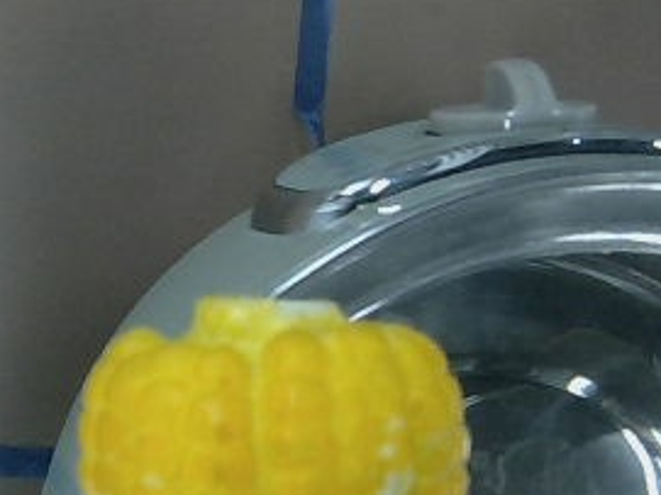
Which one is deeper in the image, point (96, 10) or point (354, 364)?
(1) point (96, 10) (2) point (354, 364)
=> 1
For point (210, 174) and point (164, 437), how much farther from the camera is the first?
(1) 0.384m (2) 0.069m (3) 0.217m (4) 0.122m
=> 3
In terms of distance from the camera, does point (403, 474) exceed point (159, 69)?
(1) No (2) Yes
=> 1
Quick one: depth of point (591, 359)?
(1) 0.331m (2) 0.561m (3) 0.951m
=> 1
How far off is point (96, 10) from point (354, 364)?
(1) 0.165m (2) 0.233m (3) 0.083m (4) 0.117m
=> 2
